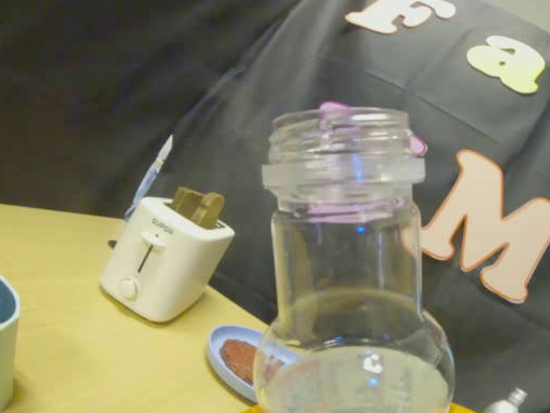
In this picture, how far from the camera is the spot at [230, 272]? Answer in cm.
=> It's about 96.4 centimetres away.
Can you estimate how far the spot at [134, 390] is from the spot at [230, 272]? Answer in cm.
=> Roughly 62.9 centimetres in a straight line.
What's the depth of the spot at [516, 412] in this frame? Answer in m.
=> Approximately 0.345 metres.
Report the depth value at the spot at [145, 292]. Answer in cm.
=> 52.4 centimetres.
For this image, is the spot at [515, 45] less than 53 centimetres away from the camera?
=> no
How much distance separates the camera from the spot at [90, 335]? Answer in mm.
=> About 402 millimetres.
